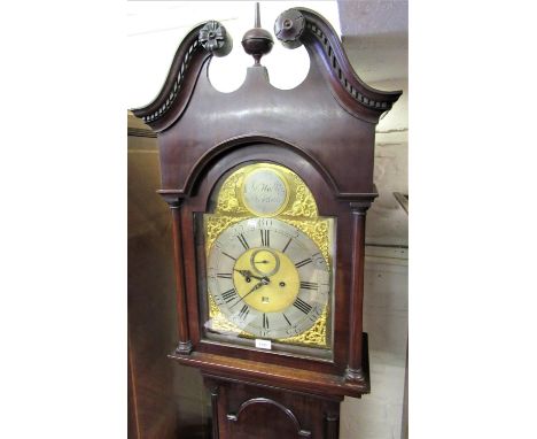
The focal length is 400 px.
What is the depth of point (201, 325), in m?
1.02
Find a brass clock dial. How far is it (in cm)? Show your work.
Location: (267, 261)
Edges: (256, 164), (279, 348)
Size in the image = sqrt((279 - 256)^2 + (348 - 164)^2) = 185 px
True size ≈ 43.7 cm
Distance = focal length * true size / size in the image = 400 * 43.7 / 185 = 94.5 cm
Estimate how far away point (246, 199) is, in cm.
92.8
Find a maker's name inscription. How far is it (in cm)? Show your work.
Location: (264, 192)
Edges: (254, 171), (274, 213)
Size in the image = sqrt((274 - 254)^2 + (213 - 171)^2) = 47 px
True size ≈ 10.6 cm
Distance = focal length * true size / size in the image = 400 * 10.6 / 47 = 90.2 cm
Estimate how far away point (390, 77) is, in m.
1.16
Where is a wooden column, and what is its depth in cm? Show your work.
Location: (357, 290)
Edges: (355, 379), (359, 202)
Size in the image = sqrt((359 - 355)^2 + (379 - 202)^2) = 177 px
True size ≈ 39.0 cm
Distance = focal length * true size / size in the image = 400 * 39.0 / 177 = 88.1 cm
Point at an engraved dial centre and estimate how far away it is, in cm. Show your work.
Location: (269, 278)
Edges: (238, 257), (294, 301)
Size in the image = sqrt((294 - 238)^2 + (301 - 257)^2) = 71 px
True size ≈ 17.0 cm
Distance = focal length * true size / size in the image = 400 * 17.0 / 71 = 95.8 cm
